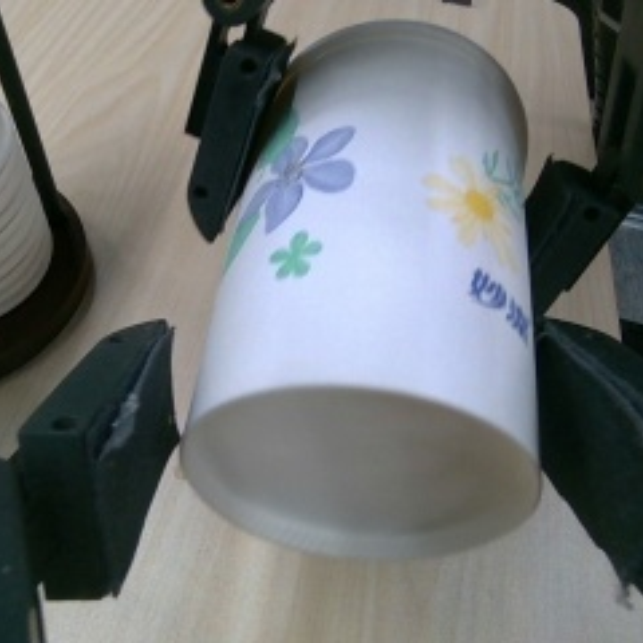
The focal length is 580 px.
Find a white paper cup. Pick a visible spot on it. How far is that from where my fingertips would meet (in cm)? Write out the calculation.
Where the fingertips would meet: pixel (344, 360), depth ≈ 11.4 cm
White paper cup: pixel (360, 435), depth ≈ 7.9 cm
Ahead = object depth − fingertip depth = 7.9 − 11.4 = -3.5 cm
Right of the fingertips ≈ -0.1 cm
Down from the fingertips ≈ 0.8 cm
Total distance = √(ahead² + right² + down²) = √((-3.5)² + (-0.1)² + 0.8²) = 3.6 cm
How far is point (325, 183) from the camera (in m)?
0.092
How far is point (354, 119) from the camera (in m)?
0.100
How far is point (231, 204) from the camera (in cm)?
12.1
